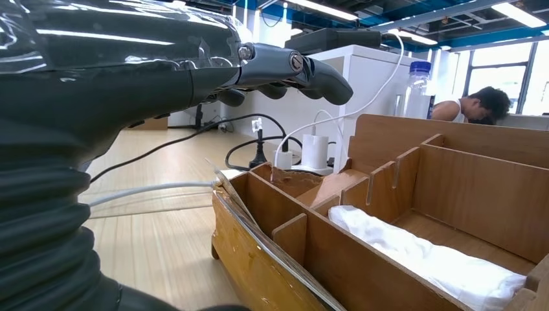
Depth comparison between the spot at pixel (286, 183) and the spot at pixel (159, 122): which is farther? the spot at pixel (159, 122)
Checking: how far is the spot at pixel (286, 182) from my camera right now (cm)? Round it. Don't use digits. twenty-eight centimetres
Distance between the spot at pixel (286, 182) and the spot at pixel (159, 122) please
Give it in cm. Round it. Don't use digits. one hundred twenty-two centimetres
